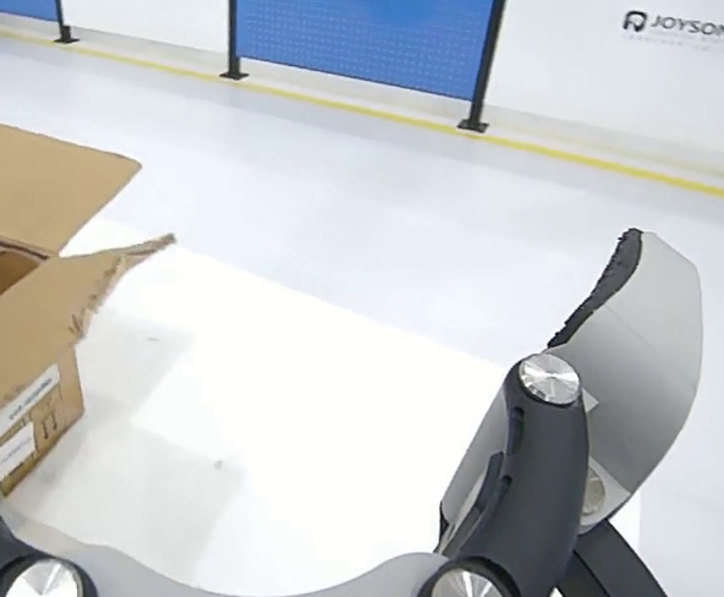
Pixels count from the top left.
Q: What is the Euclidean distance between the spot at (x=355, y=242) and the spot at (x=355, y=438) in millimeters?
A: Estimated: 1470 mm.
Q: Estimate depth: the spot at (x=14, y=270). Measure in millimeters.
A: It's 402 mm away.
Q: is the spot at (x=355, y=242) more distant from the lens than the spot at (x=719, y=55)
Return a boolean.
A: false
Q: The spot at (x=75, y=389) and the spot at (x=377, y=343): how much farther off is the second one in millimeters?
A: 143 mm farther.
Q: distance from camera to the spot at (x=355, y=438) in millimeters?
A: About 516 mm from the camera.
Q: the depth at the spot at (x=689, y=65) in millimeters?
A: Around 2485 mm.
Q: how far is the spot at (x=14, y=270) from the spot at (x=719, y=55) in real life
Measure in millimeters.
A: About 2806 mm apart.
